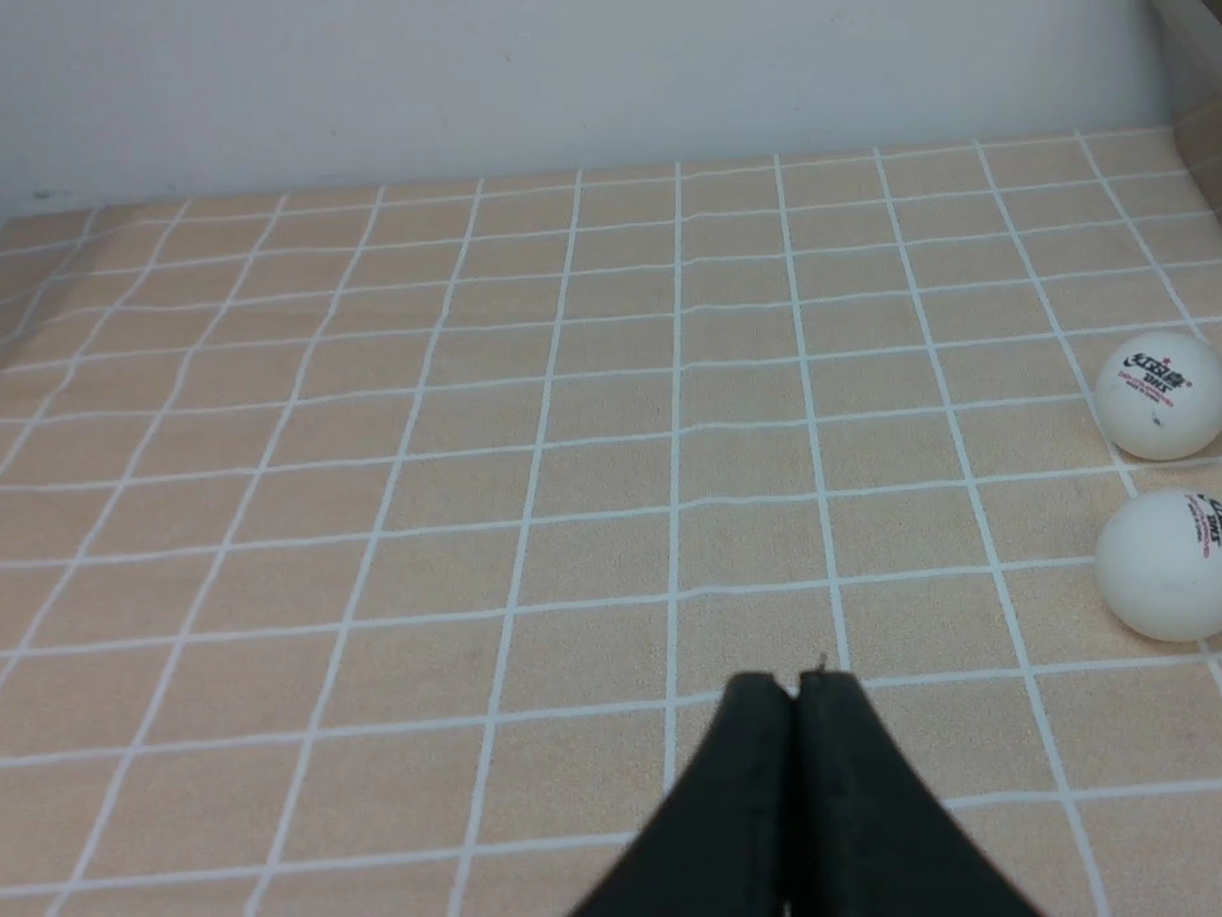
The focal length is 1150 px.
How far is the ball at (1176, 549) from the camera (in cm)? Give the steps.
True span ~ 3.9 cm
Edges: (1176, 490), (1176, 641)
Apparent span = 641 - 490 = 151 px
Distance from the camera = focal length * true span / apparent span = 1150 * 3.9 / 151 = 29.7 cm
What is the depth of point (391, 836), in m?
0.283
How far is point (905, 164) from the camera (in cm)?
54.5
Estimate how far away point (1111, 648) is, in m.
0.311
